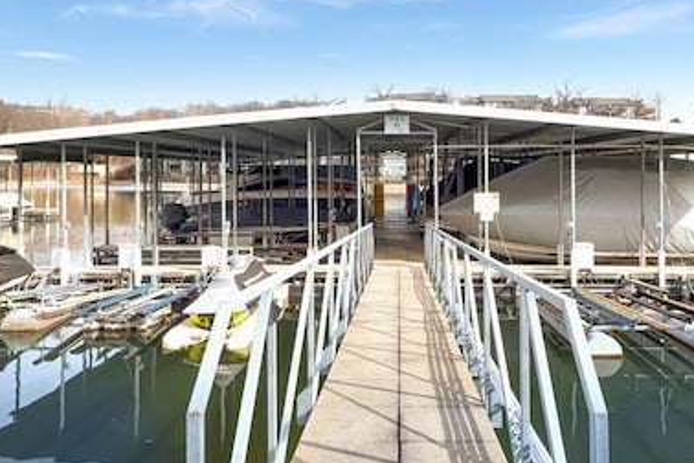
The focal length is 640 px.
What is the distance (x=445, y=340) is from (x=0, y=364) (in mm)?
7173

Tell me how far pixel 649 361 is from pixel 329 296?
6.11 metres

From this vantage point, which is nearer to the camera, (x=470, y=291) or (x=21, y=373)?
(x=470, y=291)

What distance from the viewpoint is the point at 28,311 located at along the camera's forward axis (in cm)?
1200

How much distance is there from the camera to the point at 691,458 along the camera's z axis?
6269 millimetres

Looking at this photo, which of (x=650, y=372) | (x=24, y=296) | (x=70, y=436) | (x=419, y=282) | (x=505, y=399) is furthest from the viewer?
(x=24, y=296)

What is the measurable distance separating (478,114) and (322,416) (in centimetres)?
833

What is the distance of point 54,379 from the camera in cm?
937

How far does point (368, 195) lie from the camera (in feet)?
77.2

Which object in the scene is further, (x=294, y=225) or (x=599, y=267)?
(x=294, y=225)

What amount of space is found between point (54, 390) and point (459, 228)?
10461 millimetres

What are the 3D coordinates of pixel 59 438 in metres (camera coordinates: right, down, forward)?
(-3.12, 2.24, 7.24)

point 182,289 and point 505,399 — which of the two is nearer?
point 505,399

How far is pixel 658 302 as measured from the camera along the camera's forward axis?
469 inches

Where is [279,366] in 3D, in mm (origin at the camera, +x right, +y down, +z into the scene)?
(-1062, 2155, 10444)

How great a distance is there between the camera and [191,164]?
82.5 feet

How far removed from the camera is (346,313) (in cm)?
750

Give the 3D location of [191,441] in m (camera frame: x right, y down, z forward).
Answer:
(-0.51, 0.69, 2.17)

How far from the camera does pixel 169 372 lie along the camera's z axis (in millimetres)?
9520

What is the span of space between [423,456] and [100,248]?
15.2m

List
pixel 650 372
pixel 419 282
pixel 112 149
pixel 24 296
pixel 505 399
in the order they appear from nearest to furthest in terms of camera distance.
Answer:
pixel 505 399 → pixel 650 372 → pixel 419 282 → pixel 24 296 → pixel 112 149

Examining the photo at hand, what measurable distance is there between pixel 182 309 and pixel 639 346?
27.9 feet

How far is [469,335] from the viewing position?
6.23m
